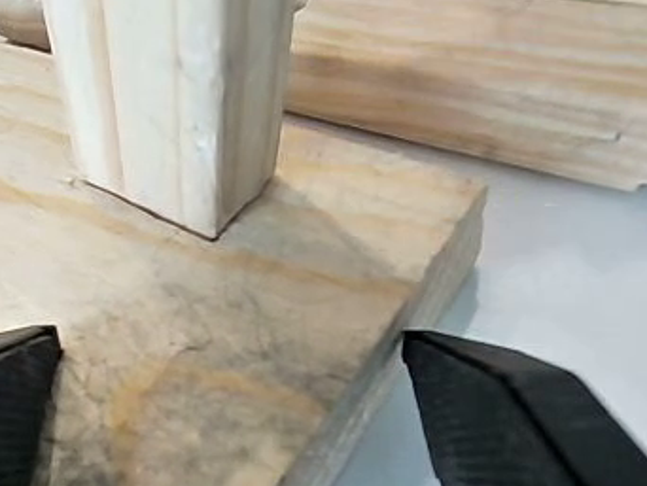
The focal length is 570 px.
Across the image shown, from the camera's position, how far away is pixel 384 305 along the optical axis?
99 mm

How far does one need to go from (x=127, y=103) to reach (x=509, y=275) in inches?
3.73

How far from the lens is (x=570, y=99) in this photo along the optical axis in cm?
14.7

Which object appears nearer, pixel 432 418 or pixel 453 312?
pixel 432 418

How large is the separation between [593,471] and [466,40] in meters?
0.13

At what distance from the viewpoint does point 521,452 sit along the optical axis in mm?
67

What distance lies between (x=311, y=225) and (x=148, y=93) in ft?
0.12

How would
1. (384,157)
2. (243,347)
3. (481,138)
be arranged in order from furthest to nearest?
(481,138) > (384,157) > (243,347)

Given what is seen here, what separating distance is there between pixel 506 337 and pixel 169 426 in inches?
3.19

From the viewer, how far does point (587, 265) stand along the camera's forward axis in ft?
0.48

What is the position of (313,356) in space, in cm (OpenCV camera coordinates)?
(-0.2, 1.8, 9.2)

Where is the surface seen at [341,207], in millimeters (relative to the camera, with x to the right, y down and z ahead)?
(3, -7, 114)

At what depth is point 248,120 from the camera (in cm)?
10.3

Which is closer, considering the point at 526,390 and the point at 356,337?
the point at 526,390

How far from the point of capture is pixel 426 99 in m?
0.16

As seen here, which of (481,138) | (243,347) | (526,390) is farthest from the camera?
(481,138)

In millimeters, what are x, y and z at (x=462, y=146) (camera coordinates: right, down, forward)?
(36, -25, 164)

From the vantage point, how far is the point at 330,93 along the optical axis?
0.17 meters

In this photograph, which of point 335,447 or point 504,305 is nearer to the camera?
point 335,447

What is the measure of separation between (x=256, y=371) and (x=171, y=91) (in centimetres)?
4.9

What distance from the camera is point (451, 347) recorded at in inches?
3.35

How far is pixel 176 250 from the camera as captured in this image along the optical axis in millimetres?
106
